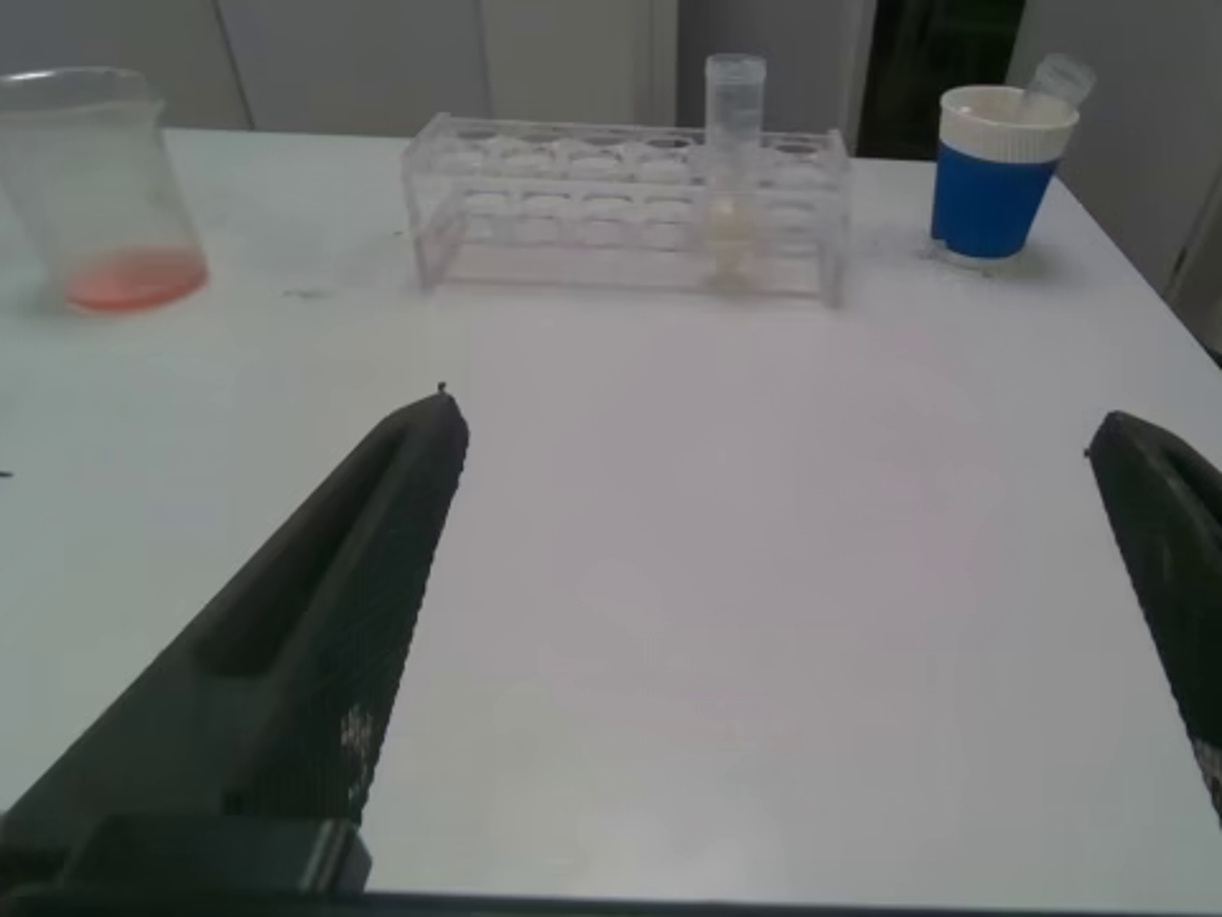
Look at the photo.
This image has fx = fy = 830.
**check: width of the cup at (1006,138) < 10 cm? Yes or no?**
Yes.

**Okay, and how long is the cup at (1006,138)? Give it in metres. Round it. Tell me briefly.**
The span of the cup at (1006,138) along its longest direction is 0.10 m.

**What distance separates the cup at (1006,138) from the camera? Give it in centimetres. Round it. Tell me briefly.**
The cup at (1006,138) has a depth from the camera of 46 cm.

